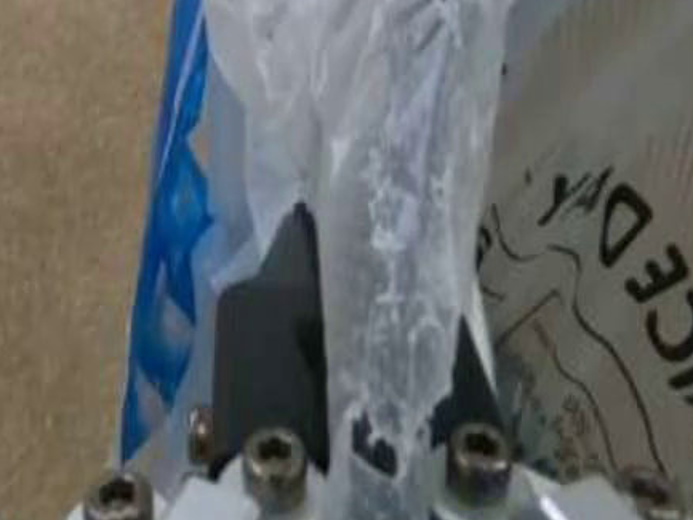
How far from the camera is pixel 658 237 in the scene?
0.784 feet

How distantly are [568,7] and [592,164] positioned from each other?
0.039 metres

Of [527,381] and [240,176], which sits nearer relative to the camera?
[240,176]

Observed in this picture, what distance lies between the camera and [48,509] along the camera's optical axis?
35.5cm

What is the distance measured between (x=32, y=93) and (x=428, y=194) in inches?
14.81

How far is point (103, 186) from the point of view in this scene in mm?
418

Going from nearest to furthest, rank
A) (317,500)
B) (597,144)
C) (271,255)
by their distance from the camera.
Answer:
(317,500)
(271,255)
(597,144)

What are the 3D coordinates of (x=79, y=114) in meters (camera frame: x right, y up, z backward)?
(-0.152, 0.062, -0.429)

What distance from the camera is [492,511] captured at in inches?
3.95

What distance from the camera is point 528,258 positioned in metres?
0.266

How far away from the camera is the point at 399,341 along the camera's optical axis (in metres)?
0.102

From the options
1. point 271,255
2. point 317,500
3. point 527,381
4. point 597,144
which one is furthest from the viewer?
point 527,381

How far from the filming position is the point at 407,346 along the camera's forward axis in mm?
102

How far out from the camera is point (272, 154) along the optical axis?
0.450ft

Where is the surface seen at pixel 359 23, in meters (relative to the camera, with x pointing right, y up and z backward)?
(0.002, 0.027, -0.119)

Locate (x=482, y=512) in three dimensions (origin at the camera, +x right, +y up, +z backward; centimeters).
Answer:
(1.7, -2.4, -10.0)

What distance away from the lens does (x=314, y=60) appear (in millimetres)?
128

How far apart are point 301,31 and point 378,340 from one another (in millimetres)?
49

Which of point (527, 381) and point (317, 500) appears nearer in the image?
point (317, 500)

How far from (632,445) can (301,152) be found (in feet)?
0.602

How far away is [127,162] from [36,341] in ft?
0.305

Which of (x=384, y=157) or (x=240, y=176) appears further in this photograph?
(x=240, y=176)
